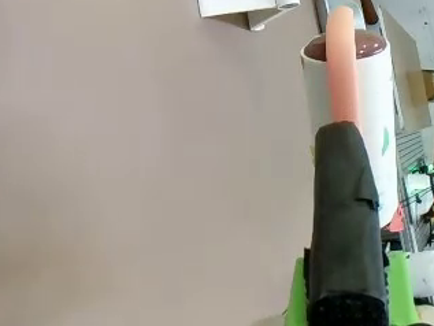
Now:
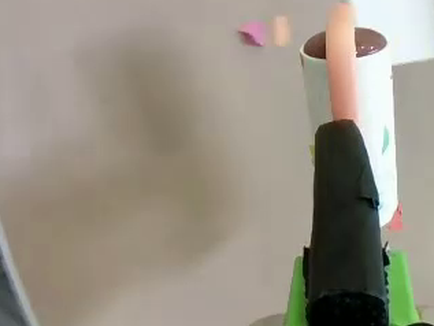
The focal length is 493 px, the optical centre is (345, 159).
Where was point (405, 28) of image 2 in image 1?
out of view
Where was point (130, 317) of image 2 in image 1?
out of view
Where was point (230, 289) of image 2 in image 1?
[76, 140]
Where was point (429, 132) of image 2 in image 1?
[275, 104]
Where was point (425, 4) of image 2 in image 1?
out of view
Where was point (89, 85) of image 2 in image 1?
out of view
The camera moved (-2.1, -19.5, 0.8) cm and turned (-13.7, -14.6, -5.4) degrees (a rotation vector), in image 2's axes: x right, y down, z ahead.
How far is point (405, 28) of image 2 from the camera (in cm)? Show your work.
Same point in image 1: out of view, so can't triangulate
Depth by eye ≈ 45.8 cm
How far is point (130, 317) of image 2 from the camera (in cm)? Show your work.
Same point in image 1: out of view, so can't triangulate
Depth by eye ≈ 25.6 cm
